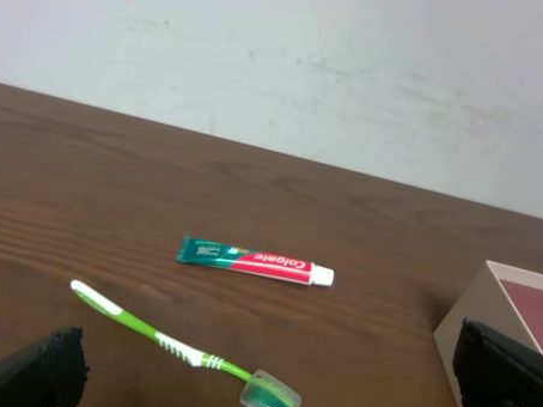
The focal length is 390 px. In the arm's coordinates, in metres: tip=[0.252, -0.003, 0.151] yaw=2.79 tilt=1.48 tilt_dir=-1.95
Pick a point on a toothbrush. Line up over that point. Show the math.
Toothbrush: at (176, 342)
Going straight down, the gripper lands: below the picture
Offset right in the picture: about -0.018 m
Offset up in the picture: about 0.121 m
Picture right, in the arm's axes = (cos(yaw), sin(yaw)) = (cos(2.79), sin(2.79)) = (-0.939, 0.344)
Picture up, in the arm's axes = (-sin(yaw), cos(yaw)) = (-0.344, -0.939)
Move = offset right * picture right + offset up * picture up = -0.018 * (-0.939, 0.344) + 0.121 * (-0.344, -0.939) = (-0.025, -0.120) m
Goal = tip + move = (0.252, -0.003) + (-0.025, -0.120) = (0.227, -0.123) m
Distance to move = sqrt((-0.025)^2 + (-0.120)^2) = 0.123 m
Lined up before the move (within 0.02 m)? 0.123 >= 0.02, so no
